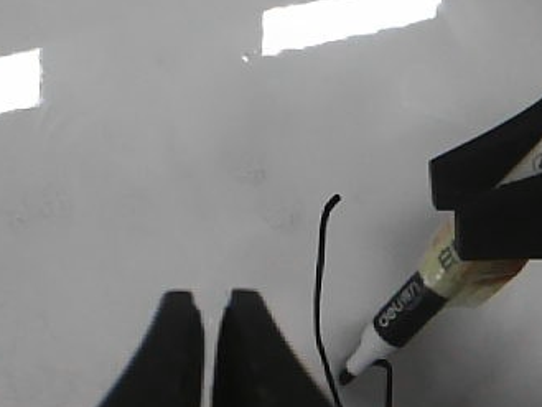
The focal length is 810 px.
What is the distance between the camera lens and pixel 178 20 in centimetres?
31.8

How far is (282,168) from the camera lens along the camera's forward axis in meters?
0.33

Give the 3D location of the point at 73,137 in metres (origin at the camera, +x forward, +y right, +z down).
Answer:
(0.274, -0.068, -0.022)

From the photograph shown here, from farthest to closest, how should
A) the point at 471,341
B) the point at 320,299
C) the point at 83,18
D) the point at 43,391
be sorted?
the point at 471,341, the point at 320,299, the point at 83,18, the point at 43,391

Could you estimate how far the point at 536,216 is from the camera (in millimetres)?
251

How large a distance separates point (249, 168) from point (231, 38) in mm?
58

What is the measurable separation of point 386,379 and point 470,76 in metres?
0.18

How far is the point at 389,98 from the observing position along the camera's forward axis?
1.254ft

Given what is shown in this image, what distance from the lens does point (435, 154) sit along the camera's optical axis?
389 millimetres

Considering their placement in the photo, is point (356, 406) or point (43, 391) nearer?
point (43, 391)

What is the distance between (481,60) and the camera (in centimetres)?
44.0

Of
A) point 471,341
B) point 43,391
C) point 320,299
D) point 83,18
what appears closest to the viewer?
point 43,391

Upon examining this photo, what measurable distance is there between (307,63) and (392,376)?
13.4 cm

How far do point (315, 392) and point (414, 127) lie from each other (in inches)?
12.17

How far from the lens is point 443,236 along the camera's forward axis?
28.4cm

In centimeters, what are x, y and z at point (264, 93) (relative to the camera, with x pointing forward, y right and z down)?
(33.4, -0.3, -4.6)

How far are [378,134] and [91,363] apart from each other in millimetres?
174

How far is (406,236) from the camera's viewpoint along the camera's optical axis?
0.36m

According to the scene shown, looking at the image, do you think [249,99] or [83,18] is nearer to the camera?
[83,18]

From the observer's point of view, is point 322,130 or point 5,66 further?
point 322,130

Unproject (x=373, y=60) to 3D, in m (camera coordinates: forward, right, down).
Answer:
(0.384, 0.048, -0.068)

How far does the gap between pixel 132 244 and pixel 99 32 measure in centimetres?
8.1

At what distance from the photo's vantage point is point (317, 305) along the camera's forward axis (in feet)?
1.04
